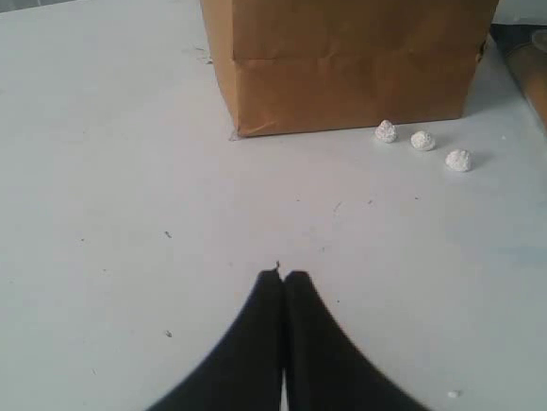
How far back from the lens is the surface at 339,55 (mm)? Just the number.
357
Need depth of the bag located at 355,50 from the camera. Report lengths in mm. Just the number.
357
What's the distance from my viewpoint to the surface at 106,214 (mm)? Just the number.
343
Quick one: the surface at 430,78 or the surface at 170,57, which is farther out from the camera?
surface at 170,57
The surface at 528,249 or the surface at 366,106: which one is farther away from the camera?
surface at 366,106
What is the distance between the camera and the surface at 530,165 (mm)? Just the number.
386
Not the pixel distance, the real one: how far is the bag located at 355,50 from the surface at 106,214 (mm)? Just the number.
225
